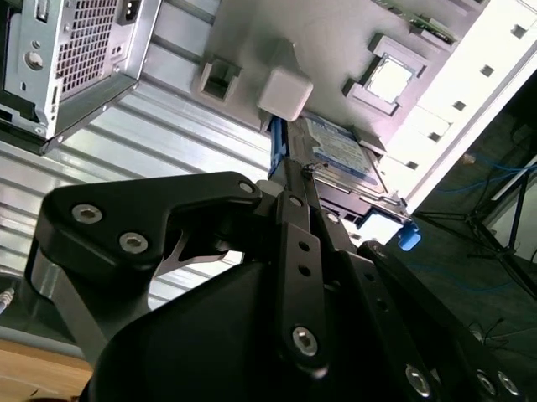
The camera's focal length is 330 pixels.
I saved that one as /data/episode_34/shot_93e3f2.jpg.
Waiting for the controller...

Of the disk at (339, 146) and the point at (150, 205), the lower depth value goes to the point at (150, 205).
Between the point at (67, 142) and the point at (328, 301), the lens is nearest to the point at (328, 301).
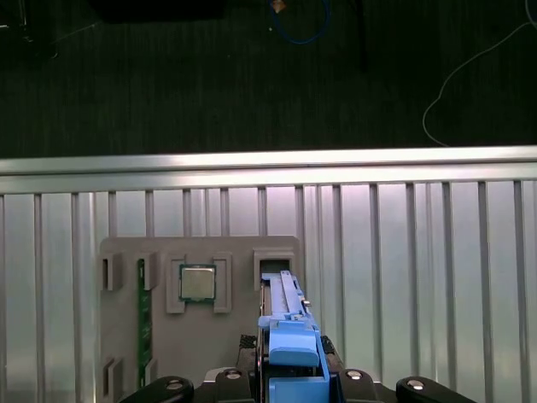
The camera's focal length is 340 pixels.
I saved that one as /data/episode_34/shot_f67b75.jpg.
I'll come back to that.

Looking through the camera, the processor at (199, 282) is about 33.4 cm away.
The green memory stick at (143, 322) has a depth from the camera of 32.7 cm.
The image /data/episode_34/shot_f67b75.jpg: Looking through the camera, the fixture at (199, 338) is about 34.4 cm away.
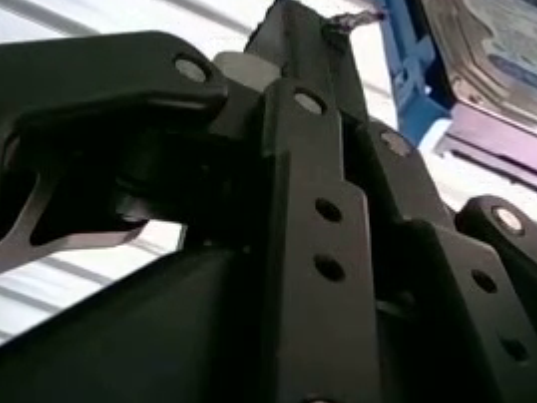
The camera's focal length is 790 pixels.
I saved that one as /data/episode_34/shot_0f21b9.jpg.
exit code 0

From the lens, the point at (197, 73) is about 11.5 cm away.
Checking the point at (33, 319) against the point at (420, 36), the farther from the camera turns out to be the point at (33, 319).
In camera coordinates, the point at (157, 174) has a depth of 11.1 cm.
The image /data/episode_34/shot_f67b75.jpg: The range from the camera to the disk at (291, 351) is 12.1 cm.
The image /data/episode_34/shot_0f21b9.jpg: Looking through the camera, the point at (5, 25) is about 39.1 cm away.
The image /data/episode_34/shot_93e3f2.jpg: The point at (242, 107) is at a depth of 35.1 cm.
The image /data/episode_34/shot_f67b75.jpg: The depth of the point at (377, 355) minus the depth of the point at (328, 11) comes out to -84.7 cm.
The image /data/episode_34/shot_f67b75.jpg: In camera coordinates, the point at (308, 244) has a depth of 35.9 cm.
